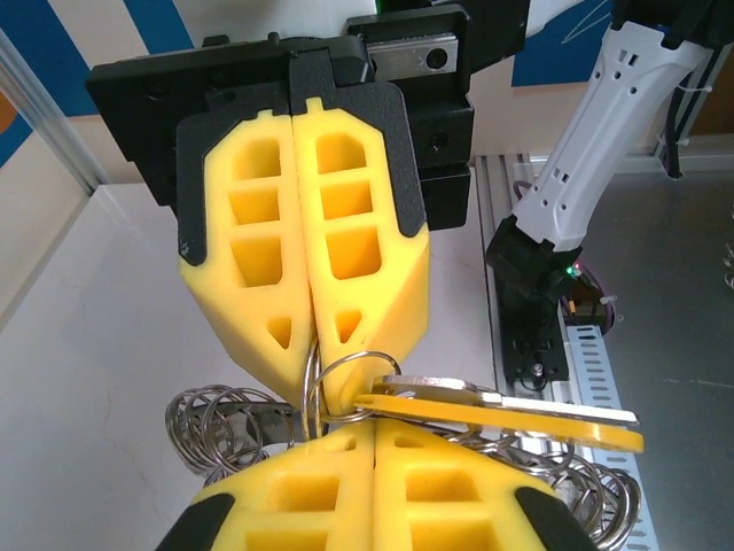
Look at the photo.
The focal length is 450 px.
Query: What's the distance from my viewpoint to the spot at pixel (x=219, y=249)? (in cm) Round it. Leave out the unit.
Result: 9
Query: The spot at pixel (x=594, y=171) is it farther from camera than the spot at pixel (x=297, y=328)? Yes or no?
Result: yes
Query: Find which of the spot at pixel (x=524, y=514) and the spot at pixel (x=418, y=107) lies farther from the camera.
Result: spot at pixel (x=418, y=107)
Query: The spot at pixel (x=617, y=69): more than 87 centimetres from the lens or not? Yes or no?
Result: no
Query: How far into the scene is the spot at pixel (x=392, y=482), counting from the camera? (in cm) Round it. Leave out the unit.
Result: 7
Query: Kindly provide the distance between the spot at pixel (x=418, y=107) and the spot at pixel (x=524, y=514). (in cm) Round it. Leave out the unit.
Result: 11
